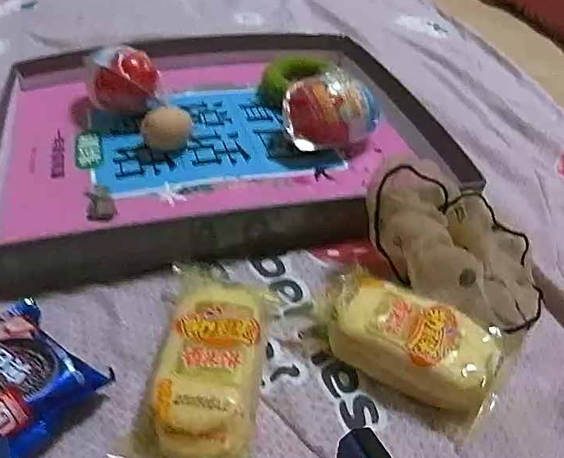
### farther from camera: point column 497, row 337 than point column 208, row 73? Answer yes or no.
No.

### What is the depth value of point column 549, row 140, in m? Roughly is fine.
0.42 m.

### Give the depth of point column 526, row 265 relative to the camera. Report lengths in m. Roughly is fine.
0.25 m.

### Estimate depth: point column 118, row 191. Report lengths in m. Roughly is fine.
0.29 m.

### I want to know how far point column 216, row 392 is from the camera. Report lengths in m. Roughly is fine.
0.17 m.

### Tell me the distance between the camera and point column 24, row 302. Report lengths in m. Roughly is fine.
0.21 m.

### What's the 3D distance point column 24, row 302 to point column 549, row 140, in m? Roughly is fine.
0.45 m.

### I'd like to know the distance between point column 216, row 392 and point column 208, row 73. Report lengths in m. Roughly is fine.
0.31 m.

